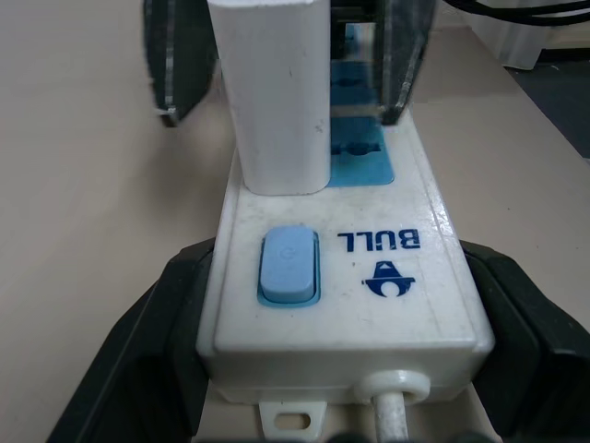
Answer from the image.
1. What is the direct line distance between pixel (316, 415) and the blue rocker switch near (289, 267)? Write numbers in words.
four centimetres
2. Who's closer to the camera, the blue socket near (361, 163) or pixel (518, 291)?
pixel (518, 291)
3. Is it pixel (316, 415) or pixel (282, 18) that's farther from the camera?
pixel (316, 415)
